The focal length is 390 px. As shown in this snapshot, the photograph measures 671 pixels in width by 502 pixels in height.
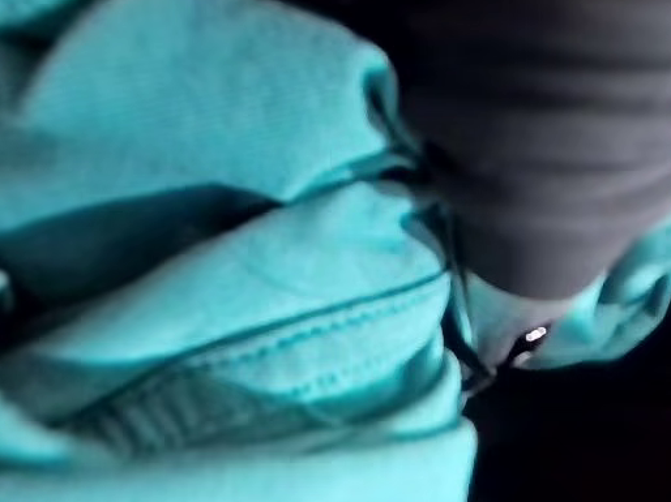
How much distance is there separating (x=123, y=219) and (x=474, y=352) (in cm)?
7.5

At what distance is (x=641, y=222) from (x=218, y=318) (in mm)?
70

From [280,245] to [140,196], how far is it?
0.023 meters

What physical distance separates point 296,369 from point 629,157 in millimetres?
59

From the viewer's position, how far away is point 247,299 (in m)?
0.063

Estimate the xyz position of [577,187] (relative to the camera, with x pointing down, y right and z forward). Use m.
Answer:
(-0.010, 0.037, 0.060)

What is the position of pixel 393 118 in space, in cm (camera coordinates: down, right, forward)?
(-2.1, 0.9, 6.1)

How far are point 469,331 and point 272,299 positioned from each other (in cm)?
4.6

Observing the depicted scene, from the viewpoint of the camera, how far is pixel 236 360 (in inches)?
2.50

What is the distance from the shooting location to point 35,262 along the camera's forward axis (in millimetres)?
61

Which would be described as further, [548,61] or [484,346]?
[484,346]

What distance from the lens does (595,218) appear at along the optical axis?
63 millimetres

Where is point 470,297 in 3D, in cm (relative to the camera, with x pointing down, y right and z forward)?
(1.0, 2.8, 8.1)

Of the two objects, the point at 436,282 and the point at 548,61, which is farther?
the point at 436,282

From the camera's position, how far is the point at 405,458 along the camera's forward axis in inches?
2.75

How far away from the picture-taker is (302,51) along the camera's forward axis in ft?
0.179

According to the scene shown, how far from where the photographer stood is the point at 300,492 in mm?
62

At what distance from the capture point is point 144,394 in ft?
0.197

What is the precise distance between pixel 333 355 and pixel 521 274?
3.8 cm

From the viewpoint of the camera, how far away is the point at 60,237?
0.061 metres

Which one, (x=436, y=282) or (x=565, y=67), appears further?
(x=436, y=282)
